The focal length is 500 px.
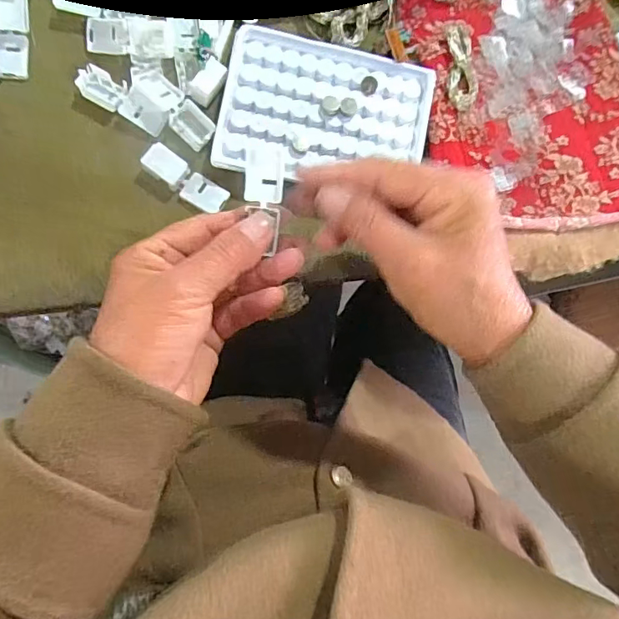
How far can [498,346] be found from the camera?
0.238 m

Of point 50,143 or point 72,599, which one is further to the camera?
point 50,143

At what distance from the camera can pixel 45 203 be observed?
0.966ft

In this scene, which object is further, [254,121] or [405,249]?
[254,121]

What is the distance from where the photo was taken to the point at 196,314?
232 mm

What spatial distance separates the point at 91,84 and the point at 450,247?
9.29 inches

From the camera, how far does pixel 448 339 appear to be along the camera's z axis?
0.802 ft

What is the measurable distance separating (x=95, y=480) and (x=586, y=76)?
1.305ft

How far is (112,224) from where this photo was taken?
299 millimetres

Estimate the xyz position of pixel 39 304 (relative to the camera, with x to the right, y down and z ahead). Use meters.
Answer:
(-0.158, -0.003, 0.290)

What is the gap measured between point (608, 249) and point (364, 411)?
21.1cm

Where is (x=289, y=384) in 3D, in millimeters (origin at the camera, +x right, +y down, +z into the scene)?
(-19, 71, 472)

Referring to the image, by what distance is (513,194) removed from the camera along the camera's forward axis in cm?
33.3

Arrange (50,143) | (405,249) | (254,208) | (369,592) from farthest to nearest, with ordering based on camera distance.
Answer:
(50,143) > (254,208) > (405,249) > (369,592)

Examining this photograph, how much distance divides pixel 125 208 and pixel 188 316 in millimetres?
113

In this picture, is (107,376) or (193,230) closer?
(107,376)

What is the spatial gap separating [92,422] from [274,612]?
0.105 meters

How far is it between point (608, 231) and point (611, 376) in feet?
0.479

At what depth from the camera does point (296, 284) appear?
308mm

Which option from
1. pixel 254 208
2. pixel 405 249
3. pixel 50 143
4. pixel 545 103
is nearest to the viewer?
pixel 405 249

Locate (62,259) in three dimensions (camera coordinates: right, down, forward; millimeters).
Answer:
(-146, -30, 293)

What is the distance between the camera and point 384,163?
0.759ft

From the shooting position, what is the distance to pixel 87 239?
0.295 metres
